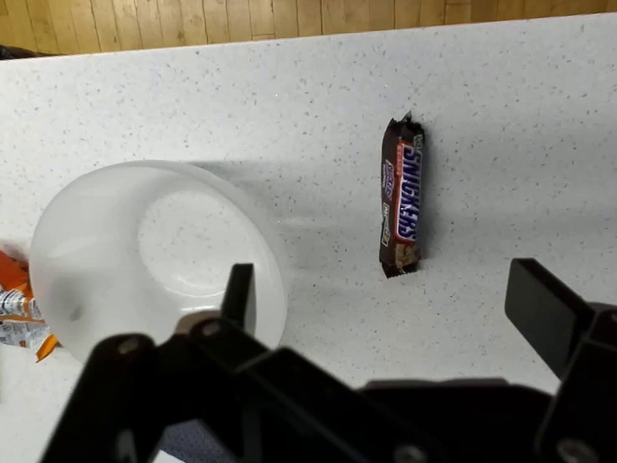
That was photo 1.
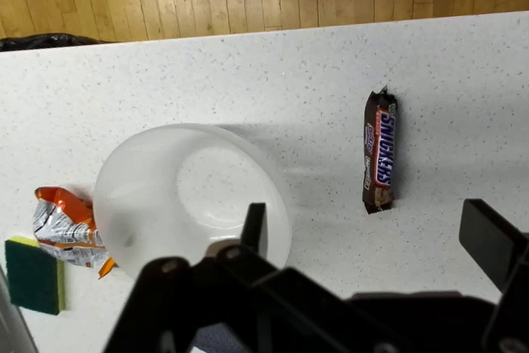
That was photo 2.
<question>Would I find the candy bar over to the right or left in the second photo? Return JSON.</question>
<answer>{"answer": "right"}</answer>
